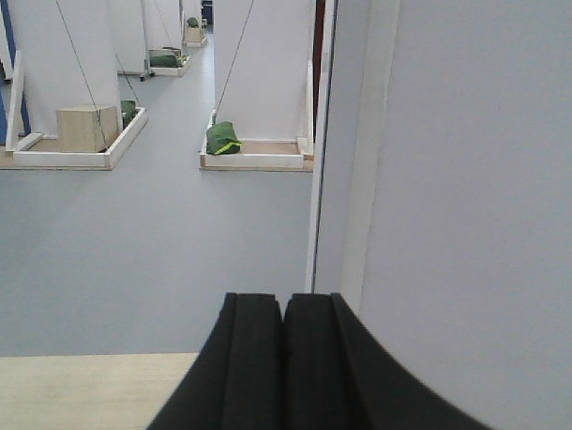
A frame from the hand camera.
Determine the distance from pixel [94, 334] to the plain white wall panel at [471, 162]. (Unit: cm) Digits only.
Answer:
126
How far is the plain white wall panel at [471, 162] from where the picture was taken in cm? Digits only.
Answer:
52
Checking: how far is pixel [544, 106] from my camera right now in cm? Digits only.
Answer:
50
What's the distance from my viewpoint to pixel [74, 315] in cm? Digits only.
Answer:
150
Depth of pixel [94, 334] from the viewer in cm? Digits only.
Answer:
142
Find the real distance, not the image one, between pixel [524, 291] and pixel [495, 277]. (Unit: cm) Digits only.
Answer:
5
